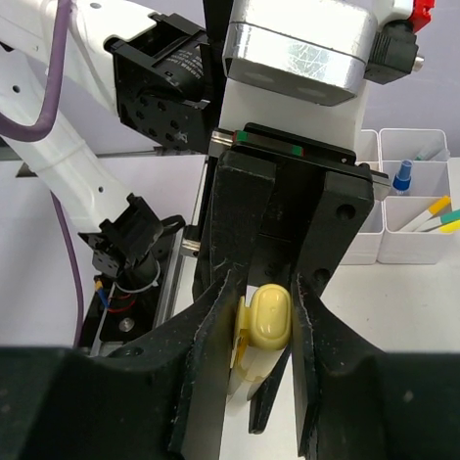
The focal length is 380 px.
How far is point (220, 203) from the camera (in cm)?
14.0
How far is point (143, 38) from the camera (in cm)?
23.1
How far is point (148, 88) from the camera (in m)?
0.23
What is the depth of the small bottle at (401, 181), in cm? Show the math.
Real size ~ 5.1 cm
Opposite edges: (398, 195), (407, 159)
Size in pixels = sqrt((407 - 398)**2 + (195 - 159)**2) = 37 px
Depth = focal length * real size / size in pixels = 380 * 5.1 / 37 = 52.4 cm
